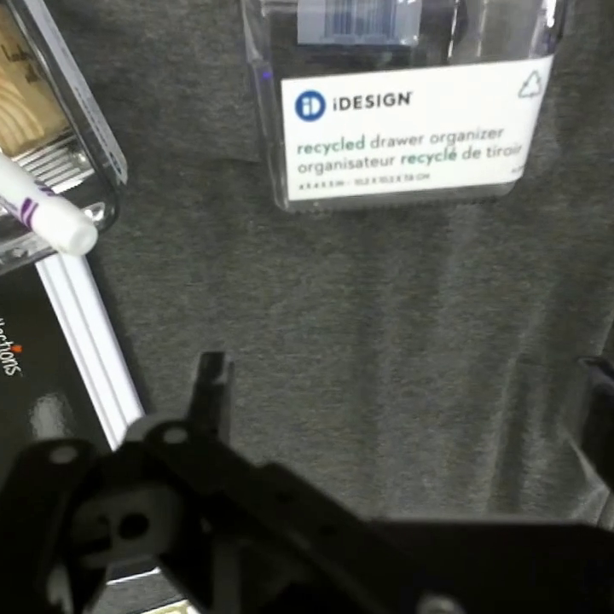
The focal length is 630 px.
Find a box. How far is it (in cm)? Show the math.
Location: (408, 136)
Endpoints: (257, 106), (541, 106)
Size in the image = 541 - 257 = 284 px
True size ≈ 9.0 cm
Depth = focal length * true size / size in the image = 630 * 9.0 / 284 = 20.0 cm
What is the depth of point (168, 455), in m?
0.109
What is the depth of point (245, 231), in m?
0.299
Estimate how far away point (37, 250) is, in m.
0.264
